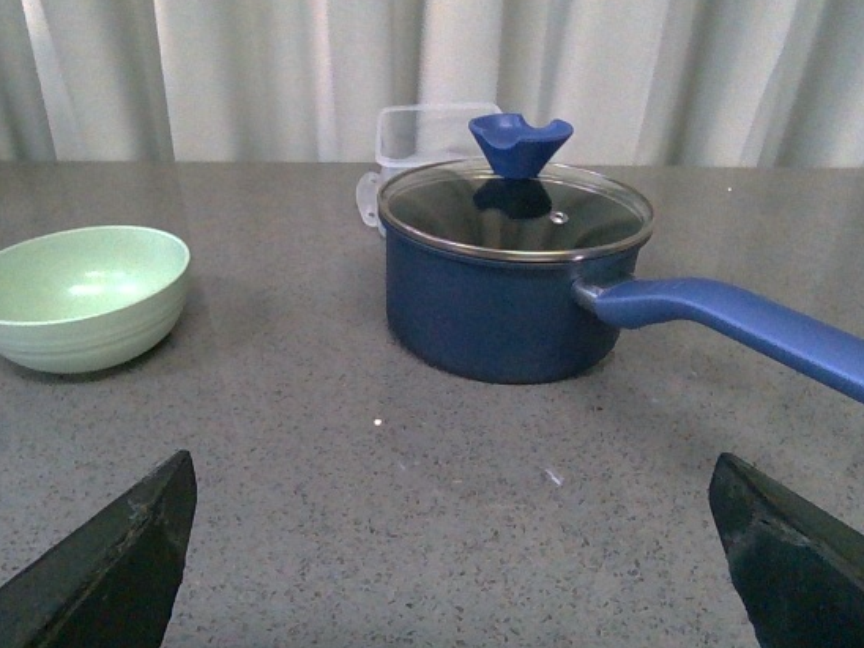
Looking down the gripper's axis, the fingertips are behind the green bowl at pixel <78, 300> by 315 mm.
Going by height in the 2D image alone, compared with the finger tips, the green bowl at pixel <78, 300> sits higher.
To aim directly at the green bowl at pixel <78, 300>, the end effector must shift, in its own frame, down.
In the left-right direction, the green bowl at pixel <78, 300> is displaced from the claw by 229 mm to the left.
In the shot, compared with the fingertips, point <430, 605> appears lower.
